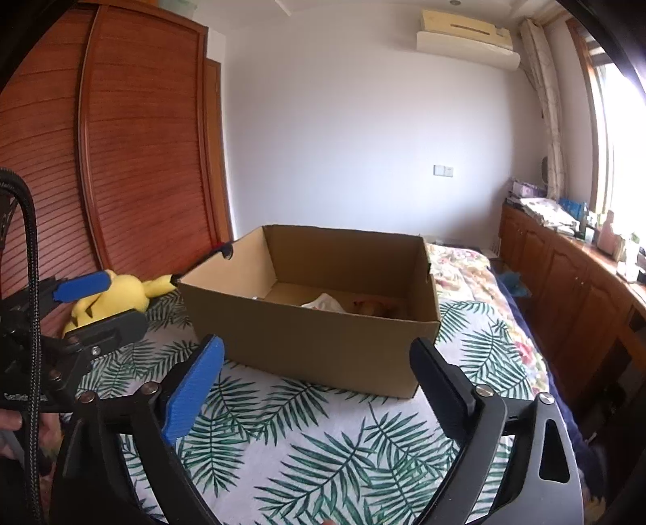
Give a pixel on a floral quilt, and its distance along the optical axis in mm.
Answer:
(456, 263), 1108 mm

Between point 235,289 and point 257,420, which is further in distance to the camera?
point 235,289

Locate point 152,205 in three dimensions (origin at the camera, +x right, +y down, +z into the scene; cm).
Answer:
(-69.2, -26.4, 86.3)

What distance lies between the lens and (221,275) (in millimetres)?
362

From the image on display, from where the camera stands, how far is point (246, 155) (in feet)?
6.76

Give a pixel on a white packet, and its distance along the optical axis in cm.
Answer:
[323,301], 38.6 cm

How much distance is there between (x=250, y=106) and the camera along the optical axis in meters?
1.84

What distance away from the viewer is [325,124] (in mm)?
1783

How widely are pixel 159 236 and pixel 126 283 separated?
0.37 metres

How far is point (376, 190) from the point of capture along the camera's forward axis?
192.7 centimetres

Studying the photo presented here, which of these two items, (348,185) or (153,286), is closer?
(153,286)

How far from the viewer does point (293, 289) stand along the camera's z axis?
0.49 meters

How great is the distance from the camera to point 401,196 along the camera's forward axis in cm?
189.6

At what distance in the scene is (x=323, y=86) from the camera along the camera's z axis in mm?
1632

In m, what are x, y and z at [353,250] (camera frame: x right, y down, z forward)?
(0.065, -0.029, 0.434)

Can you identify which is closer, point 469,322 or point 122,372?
point 122,372

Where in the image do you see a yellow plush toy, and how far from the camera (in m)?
[117, 299], 0.565 m

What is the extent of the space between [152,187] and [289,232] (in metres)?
0.80

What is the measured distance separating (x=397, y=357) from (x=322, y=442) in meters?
0.12

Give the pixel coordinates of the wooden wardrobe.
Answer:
(101,162)

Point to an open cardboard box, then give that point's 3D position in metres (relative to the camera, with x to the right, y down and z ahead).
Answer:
(323, 347), at (0.008, 0.082, 0.245)

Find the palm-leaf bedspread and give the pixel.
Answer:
[307, 444]

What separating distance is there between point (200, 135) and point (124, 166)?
1.632ft
